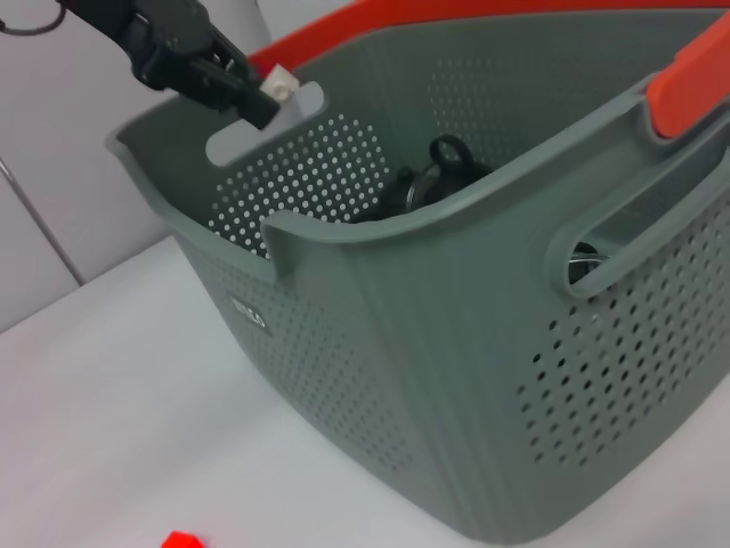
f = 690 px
pixel (378, 472) camera depth: 14.8 inches
pixel (489, 223) z distance from camera: 8.8 inches
pixel (292, 137) depth: 21.6 inches
larger camera distance pixel (488, 408) or pixel (514, 137): pixel (514, 137)
pixel (65, 259) depth: 30.4 inches
pixel (521, 490) depth from viewpoint: 11.7 inches
measured distance pixel (65, 259) to pixel (521, 490): 24.9 inches
